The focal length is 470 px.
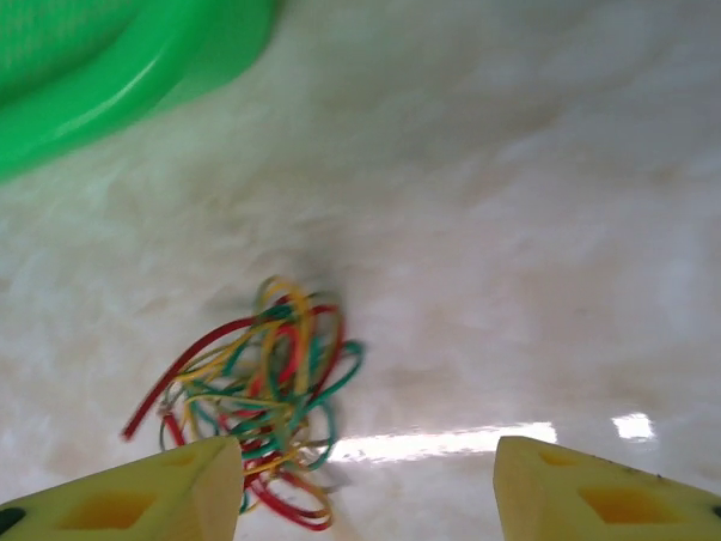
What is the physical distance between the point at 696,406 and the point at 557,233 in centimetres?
8.6

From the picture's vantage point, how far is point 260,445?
0.670ft

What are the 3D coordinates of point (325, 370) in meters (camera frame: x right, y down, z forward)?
(-0.015, 0.045, 0.209)

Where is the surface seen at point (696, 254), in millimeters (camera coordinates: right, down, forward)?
(126, -6, 173)

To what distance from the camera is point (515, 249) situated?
18.8 cm

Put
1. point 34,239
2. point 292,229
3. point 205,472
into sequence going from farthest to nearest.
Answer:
point 34,239 → point 292,229 → point 205,472

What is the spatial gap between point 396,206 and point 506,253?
49 mm

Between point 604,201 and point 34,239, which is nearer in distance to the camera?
point 604,201

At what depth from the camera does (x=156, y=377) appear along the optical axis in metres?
0.237

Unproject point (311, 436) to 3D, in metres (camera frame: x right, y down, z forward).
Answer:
(-0.023, 0.078, 0.219)

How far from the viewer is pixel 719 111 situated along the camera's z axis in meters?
0.166

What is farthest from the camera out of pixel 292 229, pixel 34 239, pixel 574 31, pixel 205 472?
pixel 34 239

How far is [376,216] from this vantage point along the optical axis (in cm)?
20.0

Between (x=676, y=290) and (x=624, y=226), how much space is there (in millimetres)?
31

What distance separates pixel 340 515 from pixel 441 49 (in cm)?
21.1

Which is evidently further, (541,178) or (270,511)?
(270,511)

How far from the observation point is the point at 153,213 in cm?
22.6

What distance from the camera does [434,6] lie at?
0.185 metres

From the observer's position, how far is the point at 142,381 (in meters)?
0.239

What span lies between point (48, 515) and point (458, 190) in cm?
16.5

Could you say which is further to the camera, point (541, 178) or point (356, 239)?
point (356, 239)

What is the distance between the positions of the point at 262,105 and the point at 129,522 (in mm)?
174

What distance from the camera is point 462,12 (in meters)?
0.183
